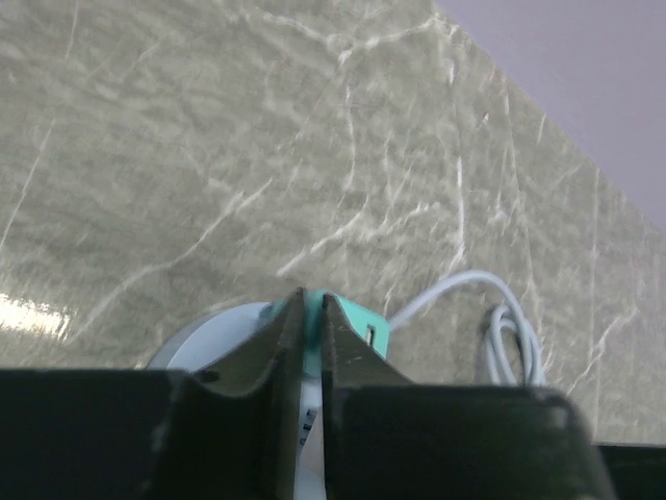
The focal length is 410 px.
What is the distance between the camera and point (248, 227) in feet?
0.741

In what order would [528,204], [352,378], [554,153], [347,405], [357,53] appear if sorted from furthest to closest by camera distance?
[554,153] → [528,204] → [357,53] → [352,378] → [347,405]

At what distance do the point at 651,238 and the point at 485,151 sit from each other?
1.582 ft

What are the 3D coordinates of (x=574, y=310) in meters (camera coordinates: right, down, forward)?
(0.268, 0.064, 0.444)

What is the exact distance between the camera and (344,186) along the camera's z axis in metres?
0.277

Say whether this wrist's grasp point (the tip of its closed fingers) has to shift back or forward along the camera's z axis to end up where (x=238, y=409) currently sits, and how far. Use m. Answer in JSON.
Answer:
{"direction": "back", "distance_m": 0.107}

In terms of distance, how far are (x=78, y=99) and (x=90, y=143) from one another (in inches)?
0.86

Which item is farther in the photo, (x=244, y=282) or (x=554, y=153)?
(x=554, y=153)

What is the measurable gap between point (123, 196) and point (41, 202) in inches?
1.27

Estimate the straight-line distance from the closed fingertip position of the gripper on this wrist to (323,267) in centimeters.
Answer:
10.2

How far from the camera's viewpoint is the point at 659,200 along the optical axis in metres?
0.647

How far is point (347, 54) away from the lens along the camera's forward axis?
31.0cm

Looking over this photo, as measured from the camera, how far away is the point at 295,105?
267 mm

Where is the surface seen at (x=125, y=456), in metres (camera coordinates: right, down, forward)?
(-0.015, 0.015, 0.030)

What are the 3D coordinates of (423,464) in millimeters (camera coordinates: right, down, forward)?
(7, 16, 30)

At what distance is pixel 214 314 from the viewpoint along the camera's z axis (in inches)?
7.61

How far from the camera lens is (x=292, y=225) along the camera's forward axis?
244 mm

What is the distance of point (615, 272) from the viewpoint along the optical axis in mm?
543

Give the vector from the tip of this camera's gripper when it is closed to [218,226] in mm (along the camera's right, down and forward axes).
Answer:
(-54, -31, 66)

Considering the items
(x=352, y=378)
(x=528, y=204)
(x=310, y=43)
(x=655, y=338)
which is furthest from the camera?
(x=655, y=338)

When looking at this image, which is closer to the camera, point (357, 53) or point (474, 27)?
point (357, 53)

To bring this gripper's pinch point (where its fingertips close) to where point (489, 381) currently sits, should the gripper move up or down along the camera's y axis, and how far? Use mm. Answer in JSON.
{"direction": "down", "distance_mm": 86}

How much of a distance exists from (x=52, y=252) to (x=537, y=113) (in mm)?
535

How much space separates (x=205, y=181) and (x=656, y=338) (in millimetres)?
665

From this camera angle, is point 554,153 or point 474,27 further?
point 554,153

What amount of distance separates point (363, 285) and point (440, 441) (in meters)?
0.236

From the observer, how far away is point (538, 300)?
1.315ft
